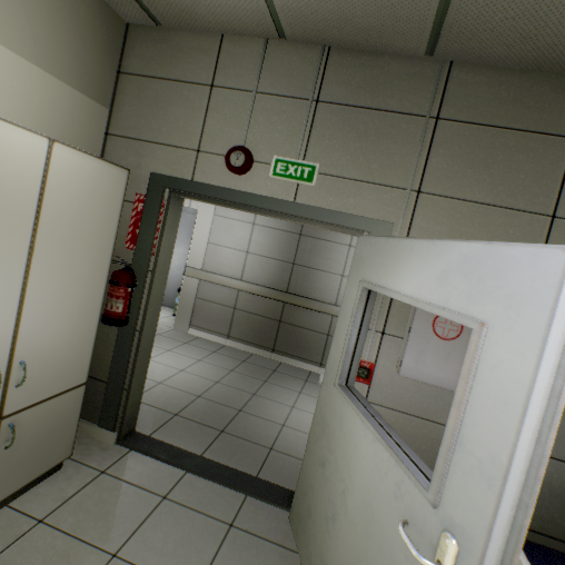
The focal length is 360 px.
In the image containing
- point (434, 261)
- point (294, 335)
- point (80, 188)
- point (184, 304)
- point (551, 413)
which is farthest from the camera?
point (184, 304)

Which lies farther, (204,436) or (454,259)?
(204,436)

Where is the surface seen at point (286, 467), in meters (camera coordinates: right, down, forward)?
(0.04, 1.61, 3.16)

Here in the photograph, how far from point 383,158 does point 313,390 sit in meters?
3.53

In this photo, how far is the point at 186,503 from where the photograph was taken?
2520 mm

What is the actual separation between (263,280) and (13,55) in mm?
4269

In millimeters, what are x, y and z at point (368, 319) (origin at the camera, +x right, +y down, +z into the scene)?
(527, 222, 2158)

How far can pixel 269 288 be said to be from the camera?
5.86 metres

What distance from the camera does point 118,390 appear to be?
9.56 feet

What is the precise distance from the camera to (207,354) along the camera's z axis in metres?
5.48

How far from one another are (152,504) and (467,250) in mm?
2496

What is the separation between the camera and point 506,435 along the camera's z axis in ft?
3.46

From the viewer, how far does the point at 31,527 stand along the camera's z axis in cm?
210

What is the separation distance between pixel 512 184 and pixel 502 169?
111 mm

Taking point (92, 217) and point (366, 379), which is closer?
point (92, 217)

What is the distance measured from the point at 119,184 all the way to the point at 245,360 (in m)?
3.78

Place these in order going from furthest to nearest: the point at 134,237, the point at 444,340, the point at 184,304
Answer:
the point at 184,304
the point at 134,237
the point at 444,340

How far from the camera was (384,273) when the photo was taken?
75.6 inches

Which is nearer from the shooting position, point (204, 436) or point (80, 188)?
point (80, 188)

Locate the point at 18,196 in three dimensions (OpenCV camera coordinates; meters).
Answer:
(-1.24, -0.41, 1.69)

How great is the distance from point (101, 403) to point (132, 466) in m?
0.57

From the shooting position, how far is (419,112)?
2.30 m

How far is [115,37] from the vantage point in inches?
106
